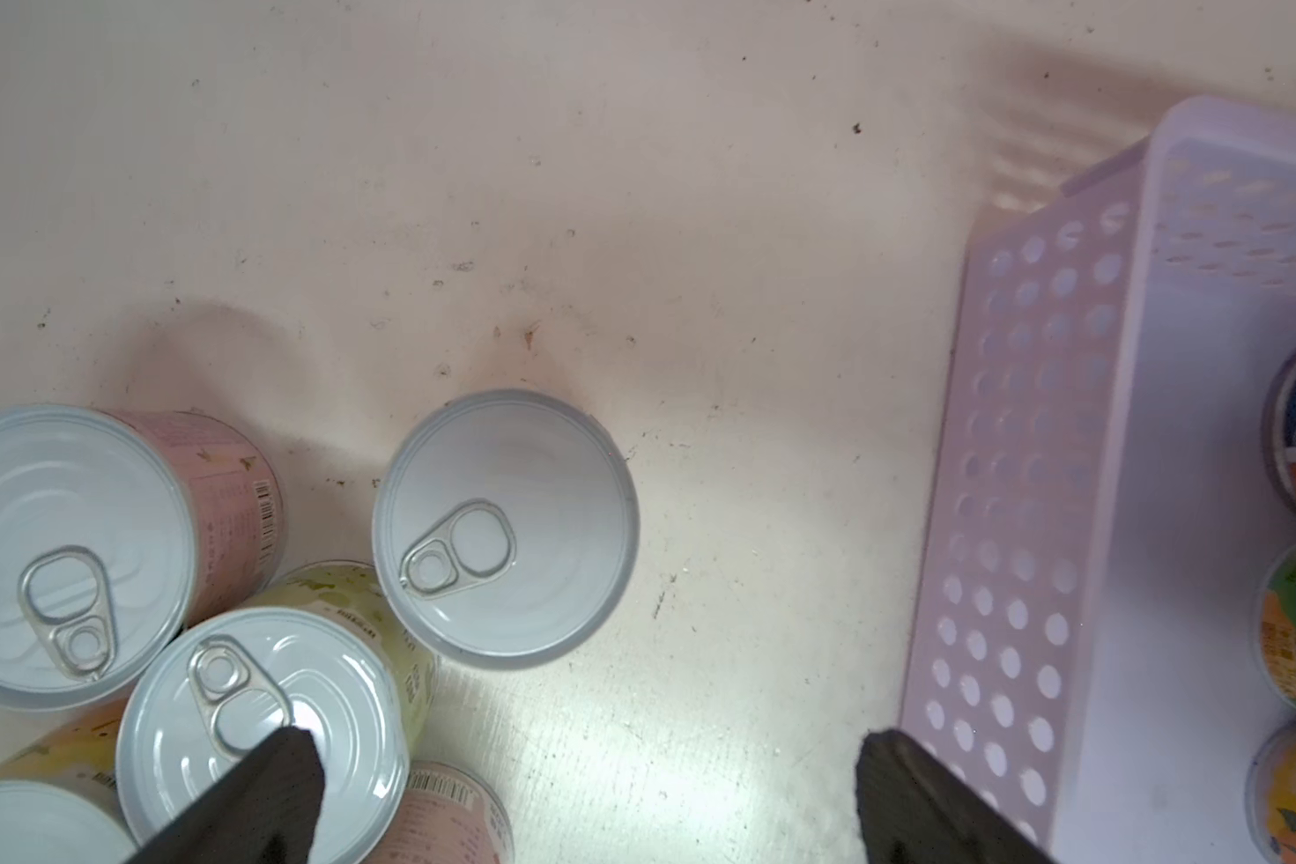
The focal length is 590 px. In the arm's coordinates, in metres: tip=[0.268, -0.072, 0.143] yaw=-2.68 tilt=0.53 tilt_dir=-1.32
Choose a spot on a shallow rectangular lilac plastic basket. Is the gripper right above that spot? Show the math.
Shallow rectangular lilac plastic basket: at (1255, 180)
Going straight down, the gripper lands at: (553, 632)
Error right in the picture ~ 0.210 m
Error up in the picture ~ 0.123 m
Picture right, in the arm's axes = (cos(yaw), sin(yaw)) = (cos(-2.68), sin(-2.68)) = (-0.895, -0.445)
Picture up, in the arm's axes = (-sin(yaw), cos(yaw)) = (0.445, -0.895)
Move = error right * picture right + error up * picture up = 0.210 * (-0.895, -0.445) + 0.123 * (0.445, -0.895) = (-0.133, -0.204) m
Goal = tip + move = (0.268, -0.072) + (-0.133, -0.204) = (0.135, -0.276) m
Length of the move = sqrt((-0.133)**2 + (-0.204)**2) = 0.244 m
Lined up (within 0.02 m)? 0.244 >= 0.02, so no
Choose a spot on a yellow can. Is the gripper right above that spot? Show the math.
Yellow can: at (333, 587)
Going straight down, the gripper lands at: (553, 632)
Error right in the picture ~ -0.068 m
Error up in the picture ~ 0.009 m
Picture right, in the arm's axes = (cos(yaw), sin(yaw)) = (cos(-2.68), sin(-2.68)) = (-0.895, -0.445)
Picture up, in the arm's axes = (-sin(yaw), cos(yaw)) = (0.445, -0.895)
Move = error right * picture right + error up * picture up = -0.068 * (-0.895, -0.445) + 0.009 * (0.445, -0.895) = (0.065, 0.022) m
Goal = tip + move = (0.268, -0.072) + (0.065, 0.022) = (0.333, -0.050) m
Length of the move = sqrt(0.065**2 + 0.022**2) = 0.069 m
Lined up (within 0.02 m)? 0.069 >= 0.02, so no
